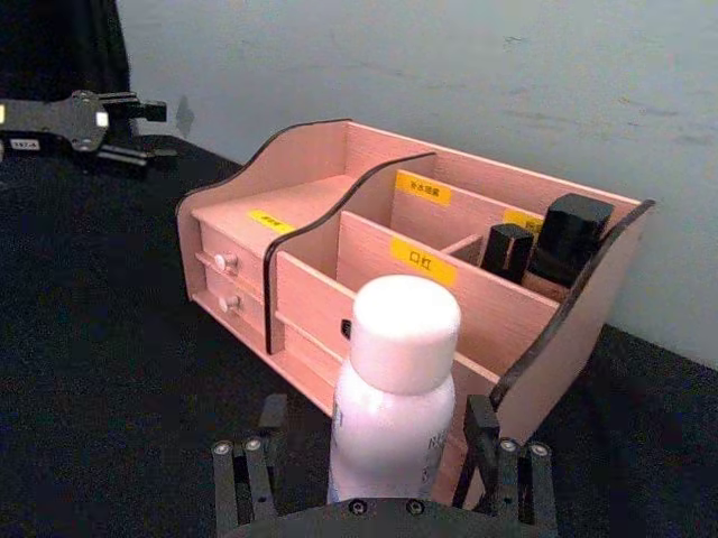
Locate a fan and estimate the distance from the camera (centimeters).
I can't spot any fan.

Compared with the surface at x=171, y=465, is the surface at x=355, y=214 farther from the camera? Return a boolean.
True

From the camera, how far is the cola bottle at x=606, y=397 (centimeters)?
I can't spot any cola bottle.

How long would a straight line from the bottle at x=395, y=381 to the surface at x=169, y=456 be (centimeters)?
Around 17.8 cm.

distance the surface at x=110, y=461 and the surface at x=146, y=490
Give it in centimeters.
It comes to 3.1 cm.

